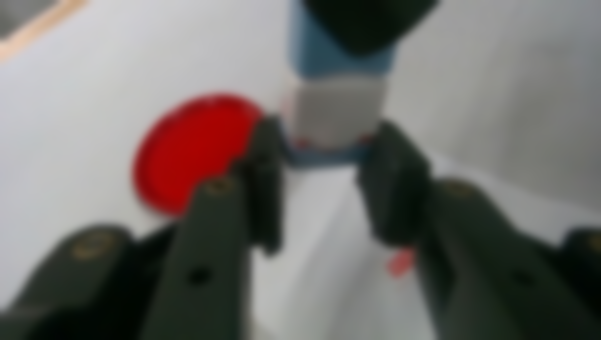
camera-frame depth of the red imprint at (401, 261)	0.13 m
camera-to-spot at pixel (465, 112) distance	0.16 m
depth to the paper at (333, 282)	0.13 m
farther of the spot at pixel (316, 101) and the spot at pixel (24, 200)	the spot at pixel (24, 200)
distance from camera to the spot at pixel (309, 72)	0.09 m
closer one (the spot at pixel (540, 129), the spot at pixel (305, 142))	the spot at pixel (305, 142)
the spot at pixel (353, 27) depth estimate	0.08 m
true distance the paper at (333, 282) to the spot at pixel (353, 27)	0.10 m
